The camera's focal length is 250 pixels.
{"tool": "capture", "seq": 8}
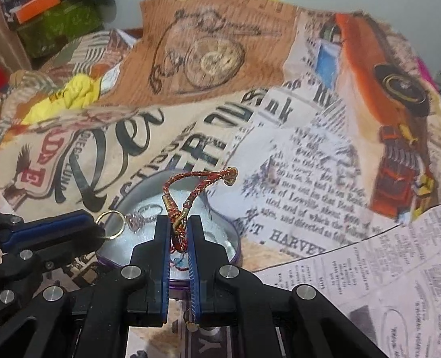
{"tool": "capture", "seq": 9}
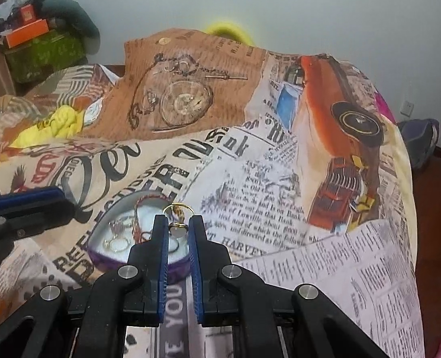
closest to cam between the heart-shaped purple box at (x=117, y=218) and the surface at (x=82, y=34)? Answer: the heart-shaped purple box at (x=117, y=218)
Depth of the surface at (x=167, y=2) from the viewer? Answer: approximately 1.143 m
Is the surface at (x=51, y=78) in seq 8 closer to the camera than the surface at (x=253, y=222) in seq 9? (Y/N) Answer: N
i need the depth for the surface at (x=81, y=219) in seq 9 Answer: approximately 0.264 m
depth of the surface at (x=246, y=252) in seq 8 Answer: approximately 0.190 m
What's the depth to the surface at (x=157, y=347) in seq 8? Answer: approximately 0.136 m
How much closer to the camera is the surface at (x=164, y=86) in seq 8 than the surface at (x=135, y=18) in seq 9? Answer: 0.770 m
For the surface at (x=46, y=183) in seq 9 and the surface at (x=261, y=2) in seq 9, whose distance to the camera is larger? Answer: the surface at (x=261, y=2) in seq 9
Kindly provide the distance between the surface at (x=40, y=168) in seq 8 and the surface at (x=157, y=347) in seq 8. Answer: approximately 0.250 m
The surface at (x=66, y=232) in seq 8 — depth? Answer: approximately 0.109 m
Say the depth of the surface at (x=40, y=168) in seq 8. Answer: approximately 0.249 m
